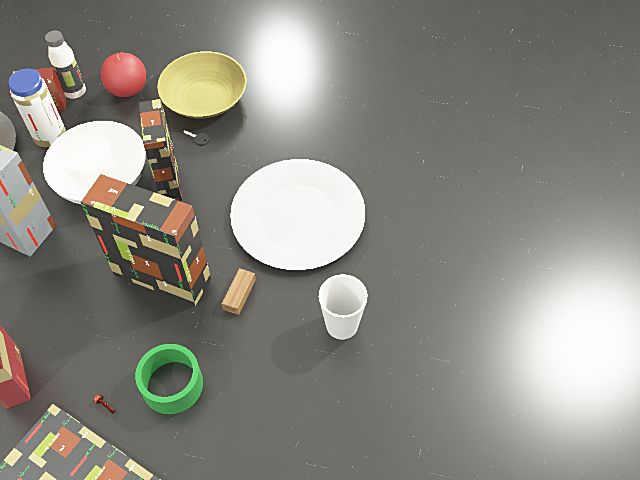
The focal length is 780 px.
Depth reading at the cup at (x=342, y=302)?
1.23 metres.
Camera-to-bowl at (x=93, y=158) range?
1.42 metres.
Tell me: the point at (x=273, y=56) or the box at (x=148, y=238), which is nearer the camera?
The box at (x=148, y=238).
